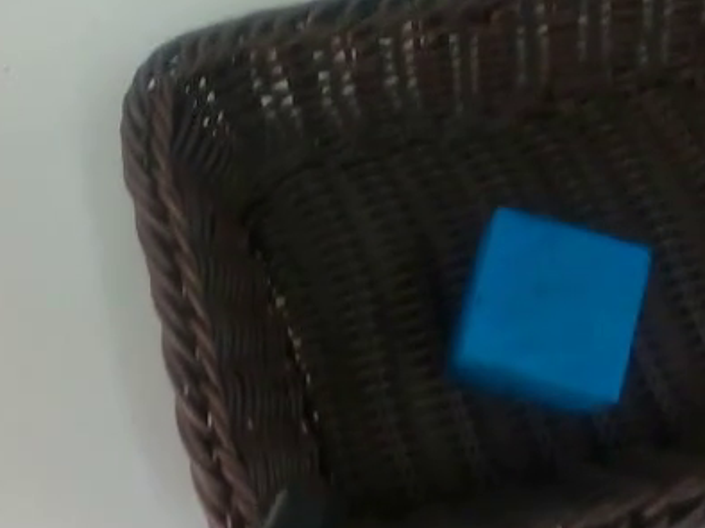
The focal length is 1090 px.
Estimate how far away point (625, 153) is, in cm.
40.4
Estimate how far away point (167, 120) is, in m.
0.345
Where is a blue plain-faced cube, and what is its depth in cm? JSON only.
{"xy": [550, 317], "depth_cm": 32.8}
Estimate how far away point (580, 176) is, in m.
0.401
